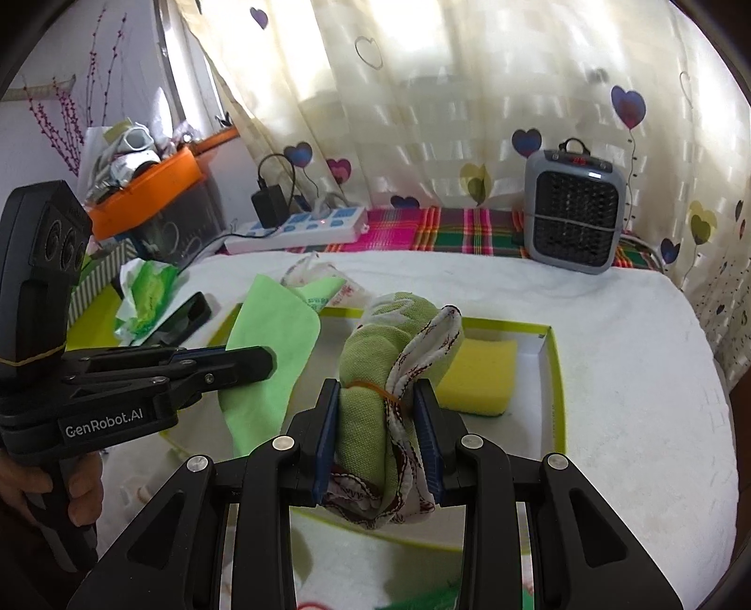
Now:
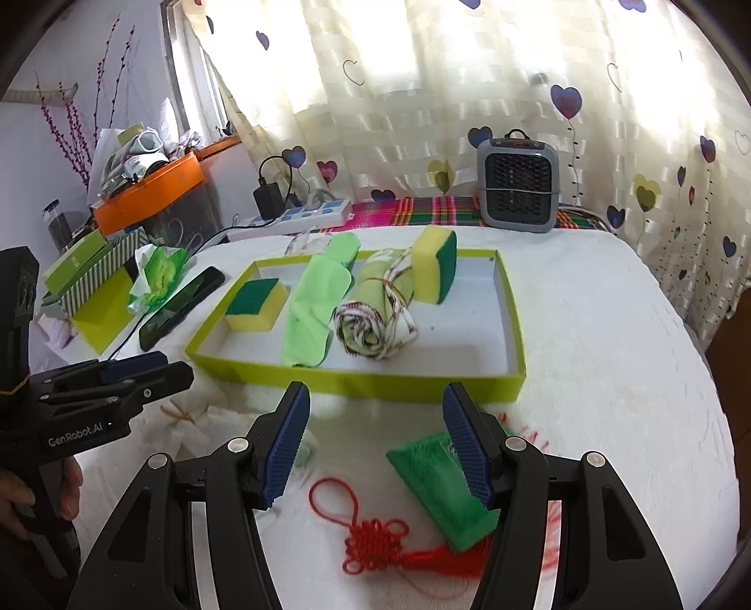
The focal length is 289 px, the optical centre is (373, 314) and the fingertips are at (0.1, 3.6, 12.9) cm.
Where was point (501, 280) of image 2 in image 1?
[549, 365]
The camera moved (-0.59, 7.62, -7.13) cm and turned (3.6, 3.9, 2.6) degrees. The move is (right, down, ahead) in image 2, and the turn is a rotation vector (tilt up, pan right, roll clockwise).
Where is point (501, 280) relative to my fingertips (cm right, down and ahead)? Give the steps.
Match in image 1: (549, 365)
Lens distortion: too large to triangulate
Estimated depth ~ 24.3 cm
Right of the camera ~ 11.6 cm
Down from the camera ~ -3.1 cm
From the fingertips = (right, down, depth) - fingertips = (11.6, -3.1, 24.3) - (0.1, 3.6, 12.9) = (11.5, -6.7, 11.4) cm
Is that point where the fingertips would close? no
